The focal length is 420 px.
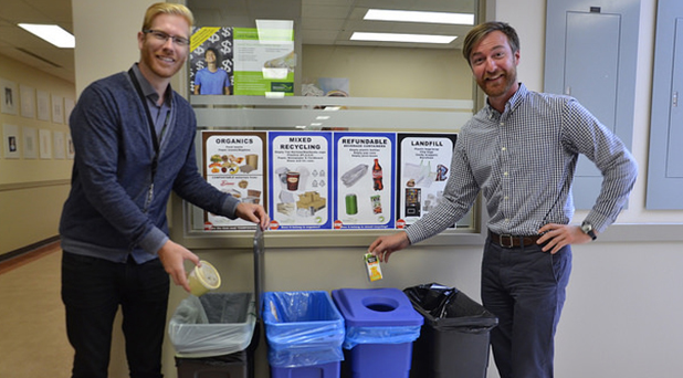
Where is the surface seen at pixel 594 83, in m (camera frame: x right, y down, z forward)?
(1.30, -0.54, 2.18)

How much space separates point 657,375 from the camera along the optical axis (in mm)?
2340

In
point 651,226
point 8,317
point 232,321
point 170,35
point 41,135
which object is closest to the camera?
point 170,35

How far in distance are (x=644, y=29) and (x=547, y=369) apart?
6.05ft

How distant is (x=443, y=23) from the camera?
215 cm

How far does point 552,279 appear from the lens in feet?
5.09

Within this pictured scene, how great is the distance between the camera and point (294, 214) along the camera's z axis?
6.85 ft

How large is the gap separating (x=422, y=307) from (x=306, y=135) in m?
0.96

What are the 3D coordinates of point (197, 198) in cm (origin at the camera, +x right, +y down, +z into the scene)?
(-60, 4, 176)

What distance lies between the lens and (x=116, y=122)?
137 cm

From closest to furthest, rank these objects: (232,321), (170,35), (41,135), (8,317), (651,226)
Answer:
(170,35) < (232,321) < (651,226) < (8,317) < (41,135)

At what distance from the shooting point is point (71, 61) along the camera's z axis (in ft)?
21.1

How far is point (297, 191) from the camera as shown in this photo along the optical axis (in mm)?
2076

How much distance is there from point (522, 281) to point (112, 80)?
1.63m

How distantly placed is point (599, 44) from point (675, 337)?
5.42 ft

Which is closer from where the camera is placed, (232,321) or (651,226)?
(232,321)

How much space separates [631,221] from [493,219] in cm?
114

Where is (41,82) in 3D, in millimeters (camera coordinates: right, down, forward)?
(-4945, -1757, 6942)

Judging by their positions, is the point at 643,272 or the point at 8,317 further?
the point at 8,317

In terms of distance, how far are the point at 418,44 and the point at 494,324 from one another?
1.35 metres

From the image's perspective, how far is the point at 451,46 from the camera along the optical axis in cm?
212

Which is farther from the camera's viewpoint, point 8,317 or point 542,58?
point 8,317

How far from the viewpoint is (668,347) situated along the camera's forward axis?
2.33 metres
